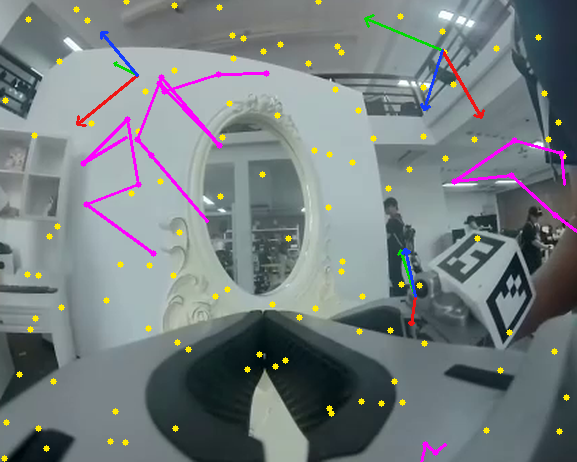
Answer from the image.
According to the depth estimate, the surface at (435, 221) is 419.8 centimeters from the camera.
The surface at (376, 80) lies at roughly 309.2 centimeters from the camera.
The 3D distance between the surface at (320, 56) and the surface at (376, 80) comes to 241.1 centimeters.
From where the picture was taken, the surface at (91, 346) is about 107.5 centimeters away.
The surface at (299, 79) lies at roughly 118.3 centimeters from the camera.
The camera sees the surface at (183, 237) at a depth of 41.4 centimeters.
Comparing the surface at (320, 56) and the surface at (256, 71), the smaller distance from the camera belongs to the surface at (256, 71).
